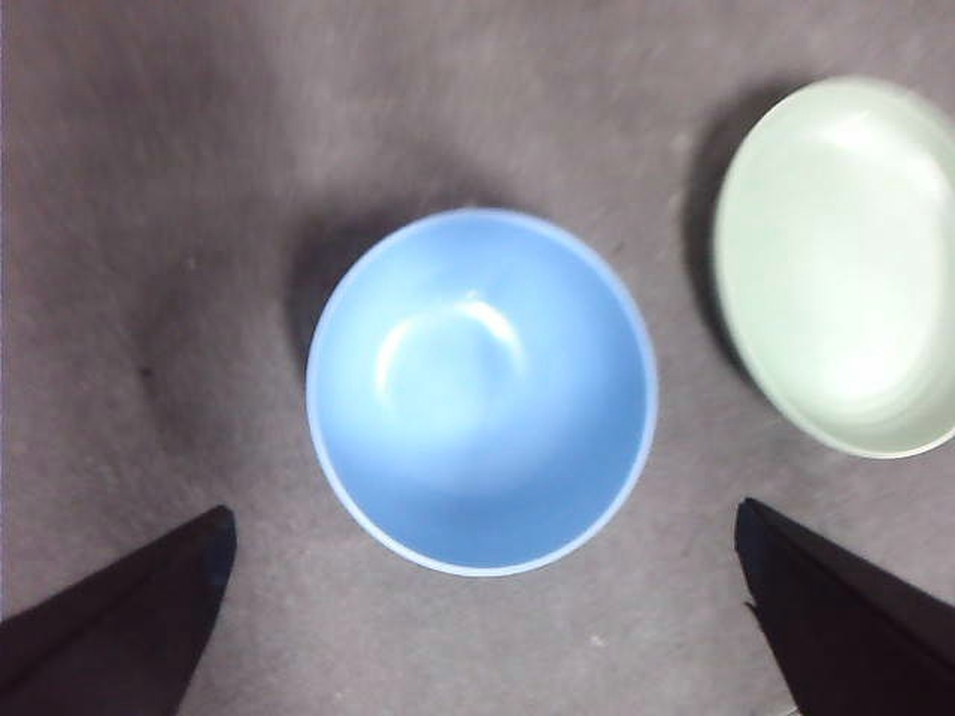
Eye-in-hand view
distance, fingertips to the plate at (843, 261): 32.8 cm.
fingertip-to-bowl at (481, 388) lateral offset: Left: 0.4 cm.
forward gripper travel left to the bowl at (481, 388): 17.7 cm.
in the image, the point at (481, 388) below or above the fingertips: Above.
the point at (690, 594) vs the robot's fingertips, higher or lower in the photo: Lower.
